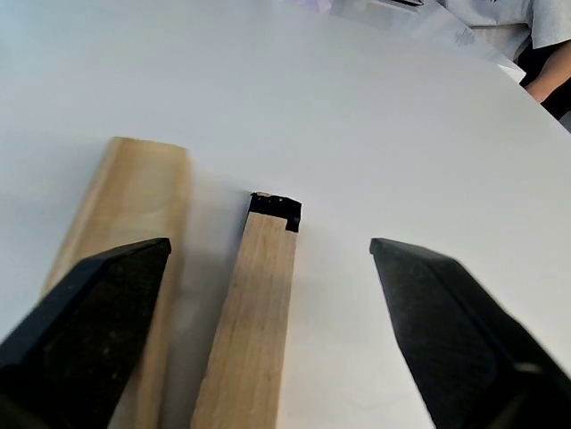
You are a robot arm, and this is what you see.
- depth of the short crossbar @ (255,294)
[meters] Number only.
= 0.107
- depth of the spot at (291,313)
[meters] Number only.
= 0.118
- depth of the spot at (218,180)
[meters] Number only.
= 0.158
- depth of the spot at (417,282)
[meters] Number only.
= 0.071
- depth of the spot at (170,391)
[meters] Number only.
= 0.095
